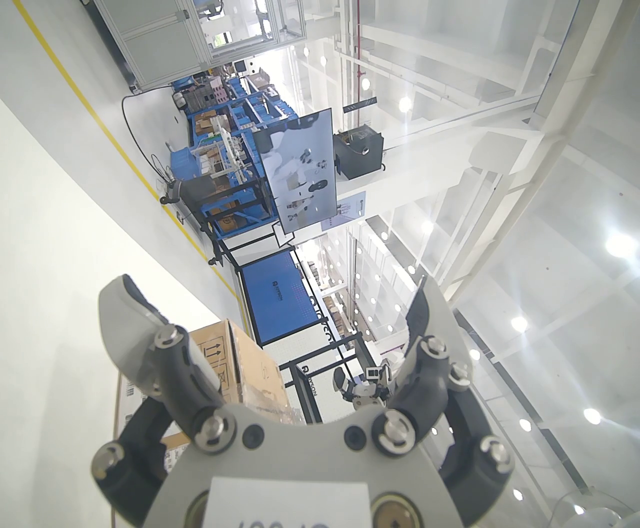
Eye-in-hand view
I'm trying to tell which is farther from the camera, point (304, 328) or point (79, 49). point (304, 328)
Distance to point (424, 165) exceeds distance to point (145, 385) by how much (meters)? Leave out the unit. 3.79
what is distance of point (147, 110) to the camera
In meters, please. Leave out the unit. 2.78
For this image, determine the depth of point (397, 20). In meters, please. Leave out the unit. 3.85
